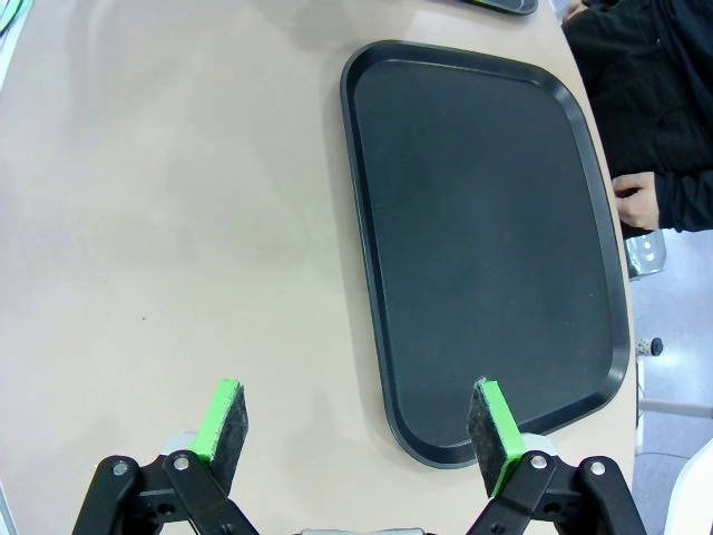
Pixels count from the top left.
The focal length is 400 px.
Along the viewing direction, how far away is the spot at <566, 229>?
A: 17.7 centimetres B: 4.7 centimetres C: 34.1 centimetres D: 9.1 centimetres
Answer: C
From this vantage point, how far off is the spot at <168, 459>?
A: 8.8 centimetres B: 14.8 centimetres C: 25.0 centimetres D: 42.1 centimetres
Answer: A
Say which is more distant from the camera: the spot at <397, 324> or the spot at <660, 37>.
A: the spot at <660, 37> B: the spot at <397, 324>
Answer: A
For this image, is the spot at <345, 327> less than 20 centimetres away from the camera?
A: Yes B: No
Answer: B
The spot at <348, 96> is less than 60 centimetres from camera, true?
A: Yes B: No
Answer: A
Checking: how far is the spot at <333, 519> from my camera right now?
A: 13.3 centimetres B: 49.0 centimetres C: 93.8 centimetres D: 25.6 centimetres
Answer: D
